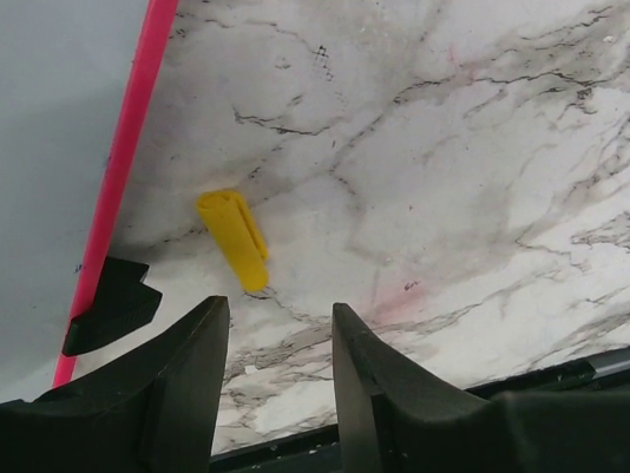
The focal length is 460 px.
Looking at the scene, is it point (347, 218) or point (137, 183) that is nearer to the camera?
point (137, 183)

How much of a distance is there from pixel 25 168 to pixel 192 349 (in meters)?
0.050

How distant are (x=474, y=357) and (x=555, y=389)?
9.4 cm

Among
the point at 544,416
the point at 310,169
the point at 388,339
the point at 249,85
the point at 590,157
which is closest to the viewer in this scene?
the point at 544,416

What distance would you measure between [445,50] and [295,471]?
0.268 m

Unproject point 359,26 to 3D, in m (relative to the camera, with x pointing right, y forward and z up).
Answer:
(0.012, 0.129, 0.058)

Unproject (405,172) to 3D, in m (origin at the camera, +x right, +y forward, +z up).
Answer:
(0.032, 0.166, 0.022)

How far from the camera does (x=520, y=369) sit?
0.953 feet

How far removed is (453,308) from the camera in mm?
228

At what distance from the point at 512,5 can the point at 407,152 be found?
5.2 cm

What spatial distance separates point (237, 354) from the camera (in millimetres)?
203

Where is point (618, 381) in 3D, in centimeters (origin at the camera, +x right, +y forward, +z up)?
(21.8, 33.5, -10.4)

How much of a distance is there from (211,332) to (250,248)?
45 millimetres

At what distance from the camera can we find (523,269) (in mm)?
224

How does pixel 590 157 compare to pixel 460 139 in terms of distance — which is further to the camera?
pixel 590 157

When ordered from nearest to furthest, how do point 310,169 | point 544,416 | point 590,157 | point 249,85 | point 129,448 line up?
point 544,416 < point 129,448 < point 249,85 < point 310,169 < point 590,157

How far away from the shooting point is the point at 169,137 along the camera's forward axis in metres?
0.133

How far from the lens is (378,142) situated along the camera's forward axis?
0.508 feet

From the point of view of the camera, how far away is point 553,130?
173 mm

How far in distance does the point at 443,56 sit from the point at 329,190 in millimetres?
54

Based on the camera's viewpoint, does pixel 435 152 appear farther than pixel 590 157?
No

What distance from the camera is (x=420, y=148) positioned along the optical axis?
16.1 centimetres

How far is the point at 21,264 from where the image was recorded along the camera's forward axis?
0.102 meters
